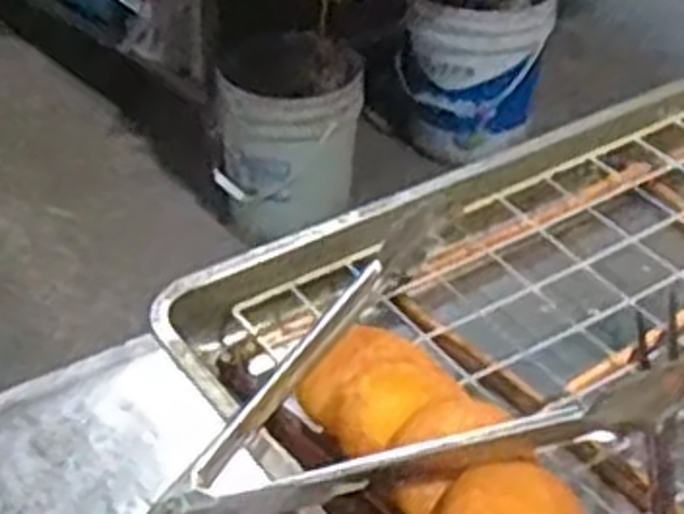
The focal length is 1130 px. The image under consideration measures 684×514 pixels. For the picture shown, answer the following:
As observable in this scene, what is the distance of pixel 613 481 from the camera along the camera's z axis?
0.661 metres

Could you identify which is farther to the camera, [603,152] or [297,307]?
[603,152]

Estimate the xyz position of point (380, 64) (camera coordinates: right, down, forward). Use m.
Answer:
(0.075, -0.382, 2.311)

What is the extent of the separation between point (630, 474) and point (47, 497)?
1.212 ft

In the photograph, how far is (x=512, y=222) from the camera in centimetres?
82.4

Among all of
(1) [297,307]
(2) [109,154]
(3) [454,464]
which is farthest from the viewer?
(2) [109,154]

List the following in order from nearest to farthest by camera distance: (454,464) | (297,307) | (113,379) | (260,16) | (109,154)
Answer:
(454,464) → (297,307) → (113,379) → (260,16) → (109,154)

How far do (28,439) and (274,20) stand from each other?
4.927 feet

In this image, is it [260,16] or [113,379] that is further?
[260,16]

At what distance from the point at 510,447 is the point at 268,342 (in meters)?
0.185

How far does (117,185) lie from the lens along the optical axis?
240.9cm

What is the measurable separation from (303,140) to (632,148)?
1.292m

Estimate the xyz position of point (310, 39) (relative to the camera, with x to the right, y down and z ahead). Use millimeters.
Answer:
(-60, -407, 2159)

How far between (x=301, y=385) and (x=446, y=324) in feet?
0.415

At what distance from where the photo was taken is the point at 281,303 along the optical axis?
751 millimetres

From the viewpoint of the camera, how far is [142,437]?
2.574ft

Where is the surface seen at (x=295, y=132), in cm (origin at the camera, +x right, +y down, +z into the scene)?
(-8.8, -23.0, 212.3)

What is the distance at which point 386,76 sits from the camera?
2.321 meters

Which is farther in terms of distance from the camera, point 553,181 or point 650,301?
point 553,181

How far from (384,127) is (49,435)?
5.416 feet

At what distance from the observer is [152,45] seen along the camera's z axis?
2382mm

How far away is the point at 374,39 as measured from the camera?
2131 millimetres

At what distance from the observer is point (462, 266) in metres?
0.803
